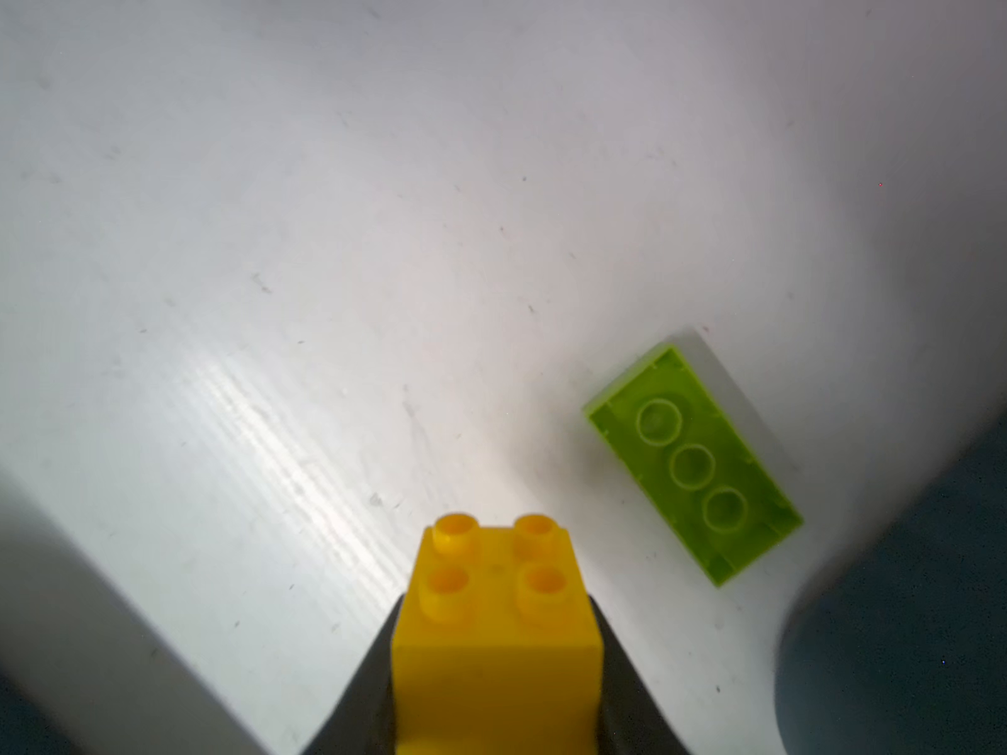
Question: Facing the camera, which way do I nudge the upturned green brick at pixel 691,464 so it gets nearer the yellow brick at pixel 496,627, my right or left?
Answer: right

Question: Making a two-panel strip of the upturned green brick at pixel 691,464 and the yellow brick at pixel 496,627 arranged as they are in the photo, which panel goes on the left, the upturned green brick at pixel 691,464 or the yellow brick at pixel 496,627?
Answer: the yellow brick

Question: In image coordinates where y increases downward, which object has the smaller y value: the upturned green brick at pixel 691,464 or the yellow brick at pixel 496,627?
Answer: the upturned green brick

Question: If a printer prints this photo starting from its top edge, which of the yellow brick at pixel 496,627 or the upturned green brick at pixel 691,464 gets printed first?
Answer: the upturned green brick

